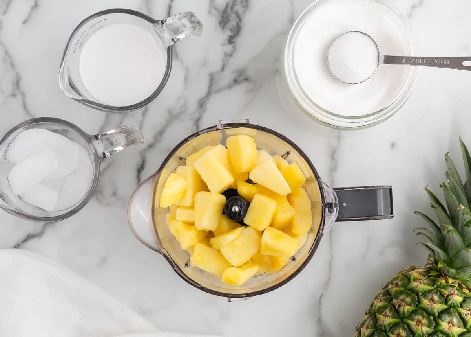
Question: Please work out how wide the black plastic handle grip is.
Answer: Approx. 28mm

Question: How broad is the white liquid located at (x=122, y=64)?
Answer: Approx. 75mm

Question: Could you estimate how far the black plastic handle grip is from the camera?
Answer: Approx. 524mm

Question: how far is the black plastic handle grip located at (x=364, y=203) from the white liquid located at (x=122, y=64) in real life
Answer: Approx. 250mm

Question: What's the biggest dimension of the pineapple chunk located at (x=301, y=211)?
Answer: Approx. 40mm

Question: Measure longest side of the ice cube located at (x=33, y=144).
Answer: Approx. 59mm

